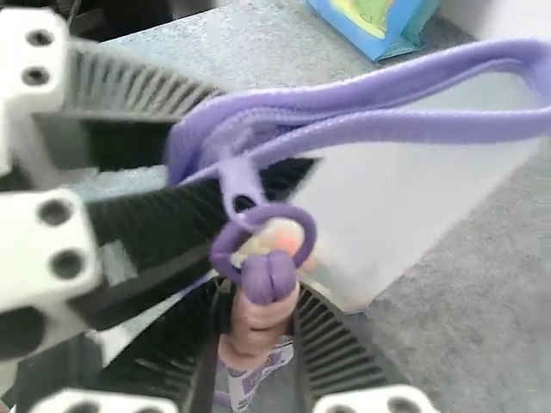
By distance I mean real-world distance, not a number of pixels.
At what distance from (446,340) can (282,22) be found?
0.46m

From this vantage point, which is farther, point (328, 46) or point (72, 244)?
point (328, 46)

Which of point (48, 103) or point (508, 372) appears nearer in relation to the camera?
point (48, 103)

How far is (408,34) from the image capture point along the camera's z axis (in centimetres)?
46.9

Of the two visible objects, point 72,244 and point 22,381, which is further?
point 22,381

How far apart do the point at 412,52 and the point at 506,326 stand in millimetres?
352

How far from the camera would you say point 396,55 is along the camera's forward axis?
1.591ft

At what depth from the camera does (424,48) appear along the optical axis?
496 millimetres

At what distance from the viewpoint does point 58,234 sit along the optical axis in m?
0.07

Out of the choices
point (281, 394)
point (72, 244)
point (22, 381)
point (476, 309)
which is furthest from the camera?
point (476, 309)

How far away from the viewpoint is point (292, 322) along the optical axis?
11.1 centimetres

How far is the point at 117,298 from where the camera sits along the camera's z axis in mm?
78

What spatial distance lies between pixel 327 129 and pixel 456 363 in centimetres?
23.5

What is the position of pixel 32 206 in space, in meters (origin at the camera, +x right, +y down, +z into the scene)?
(-0.045, 0.000, 0.069)

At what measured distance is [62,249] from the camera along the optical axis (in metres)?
0.07

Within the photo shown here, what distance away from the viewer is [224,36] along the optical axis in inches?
20.90

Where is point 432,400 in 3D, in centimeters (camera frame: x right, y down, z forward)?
(9.6, 12.5, 25.1)

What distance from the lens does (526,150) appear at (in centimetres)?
38.4

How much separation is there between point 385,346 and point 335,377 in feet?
0.67

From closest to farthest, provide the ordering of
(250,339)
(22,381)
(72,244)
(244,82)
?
(72,244) < (250,339) < (22,381) < (244,82)

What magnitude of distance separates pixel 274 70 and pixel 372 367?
1.453 feet

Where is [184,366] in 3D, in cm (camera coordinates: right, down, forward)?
(-2.2, 3.6, 8.8)

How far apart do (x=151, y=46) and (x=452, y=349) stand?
499 millimetres
